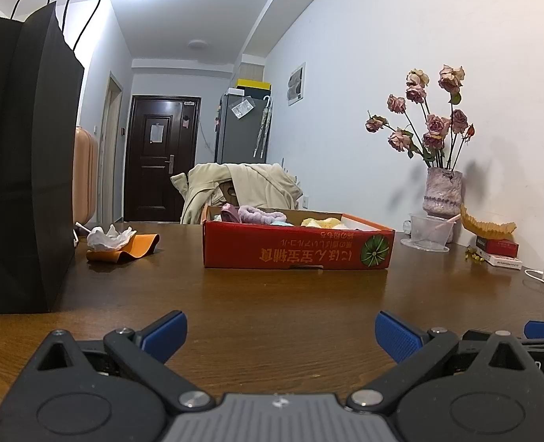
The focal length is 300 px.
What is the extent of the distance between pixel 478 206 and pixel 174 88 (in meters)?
4.803

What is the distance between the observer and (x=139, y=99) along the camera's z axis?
4280 millimetres

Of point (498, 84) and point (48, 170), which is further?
point (498, 84)

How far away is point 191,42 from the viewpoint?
3480 mm

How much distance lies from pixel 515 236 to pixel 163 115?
4.910m

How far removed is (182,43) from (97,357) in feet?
14.721

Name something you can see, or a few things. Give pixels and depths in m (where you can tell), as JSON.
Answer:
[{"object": "orange sheet", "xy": [137, 247], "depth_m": 0.471}, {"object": "crumpled white tissue", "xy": [108, 237]}, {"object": "black bag", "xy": [19, 162]}, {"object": "red box", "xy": [297, 249], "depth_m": 0.453}]

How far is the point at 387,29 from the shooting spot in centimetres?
120.9

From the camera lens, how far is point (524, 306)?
33.1cm

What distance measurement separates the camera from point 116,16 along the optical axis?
2.504 meters

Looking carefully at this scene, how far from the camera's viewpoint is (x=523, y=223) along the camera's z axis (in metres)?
0.616

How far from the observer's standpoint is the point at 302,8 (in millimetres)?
2295

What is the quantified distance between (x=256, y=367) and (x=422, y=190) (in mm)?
1075

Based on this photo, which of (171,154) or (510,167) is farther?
(171,154)

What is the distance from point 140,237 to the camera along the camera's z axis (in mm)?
491

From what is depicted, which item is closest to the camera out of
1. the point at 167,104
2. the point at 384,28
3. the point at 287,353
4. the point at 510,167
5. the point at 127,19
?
the point at 287,353

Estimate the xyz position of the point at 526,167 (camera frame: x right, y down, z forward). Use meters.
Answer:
(0.727, -0.172, 0.603)

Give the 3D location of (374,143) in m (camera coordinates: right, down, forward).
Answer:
(0.510, -0.396, 1.386)
